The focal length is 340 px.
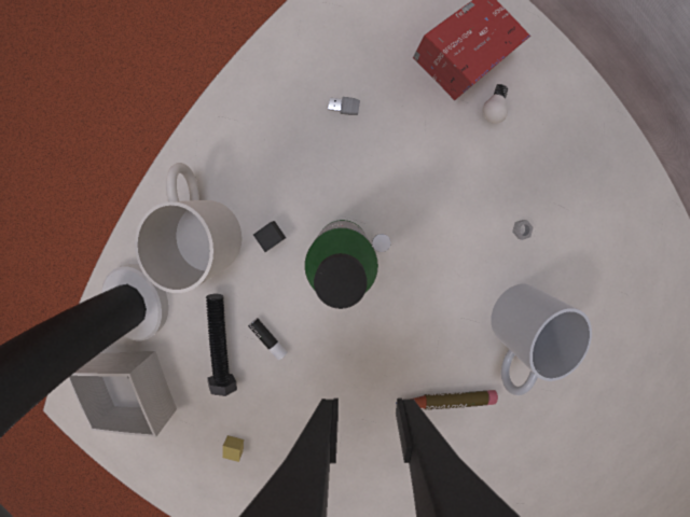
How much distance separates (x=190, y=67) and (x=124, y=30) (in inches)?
16.57

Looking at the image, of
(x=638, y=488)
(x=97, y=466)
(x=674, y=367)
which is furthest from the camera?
(x=97, y=466)

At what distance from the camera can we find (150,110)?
1.059 m

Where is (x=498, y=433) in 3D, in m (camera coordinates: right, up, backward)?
(0.207, -0.236, -0.391)

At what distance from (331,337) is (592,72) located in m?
0.457

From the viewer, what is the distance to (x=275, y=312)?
0.359 m

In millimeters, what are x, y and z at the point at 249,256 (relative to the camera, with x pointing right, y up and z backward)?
(-99, 2, -348)

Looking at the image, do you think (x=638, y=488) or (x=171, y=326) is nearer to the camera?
(x=171, y=326)

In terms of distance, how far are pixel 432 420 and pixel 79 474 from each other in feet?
7.695

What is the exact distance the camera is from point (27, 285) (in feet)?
3.871

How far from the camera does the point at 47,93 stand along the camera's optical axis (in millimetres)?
1023

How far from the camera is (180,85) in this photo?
104.6 cm

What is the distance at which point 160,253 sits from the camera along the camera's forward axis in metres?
0.303

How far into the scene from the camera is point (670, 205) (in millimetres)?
336

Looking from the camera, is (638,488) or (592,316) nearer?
(592,316)

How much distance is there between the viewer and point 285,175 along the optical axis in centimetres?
33.4

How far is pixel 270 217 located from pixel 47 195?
1475 mm
